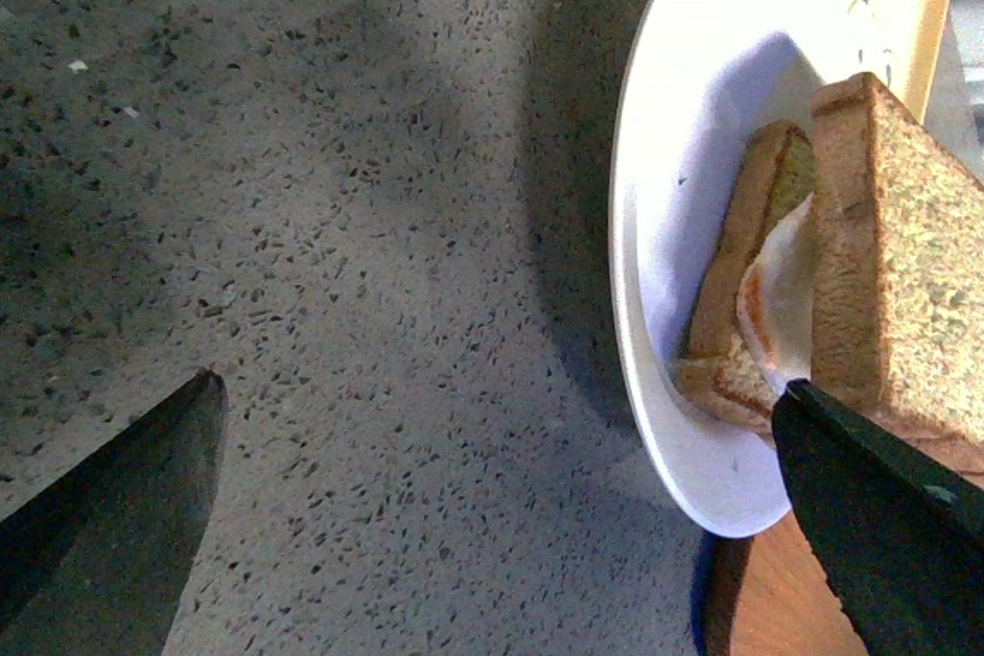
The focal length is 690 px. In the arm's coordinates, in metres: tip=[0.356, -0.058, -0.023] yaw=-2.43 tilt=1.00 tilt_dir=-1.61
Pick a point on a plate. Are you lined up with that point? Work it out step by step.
Plate: at (751, 21)
Spot straight below the gripper: (301, 381)
Error right in the image ≈ 0.149 m
Error up in the image ≈ 0.120 m
Image right, in the arm's axes = (cos(yaw), sin(yaw)) = (cos(-2.43), sin(-2.43)) = (-0.757, -0.653)
Image up, in the arm's axes = (-sin(yaw), cos(yaw)) = (0.653, -0.757)
Move = error right × image right + error up × image up = 0.149 × (-0.757, -0.653) + 0.120 × (0.653, -0.757) = (-0.034, -0.188) m
Target = tip + move = (0.356, -0.058) + (-0.034, -0.188) = (0.322, -0.246) m
Length of the move = √((-0.034)² + (-0.188)²) = 0.191 m
Lined up (within 0.02 m)? 0.191 ≥ 0.02, so no
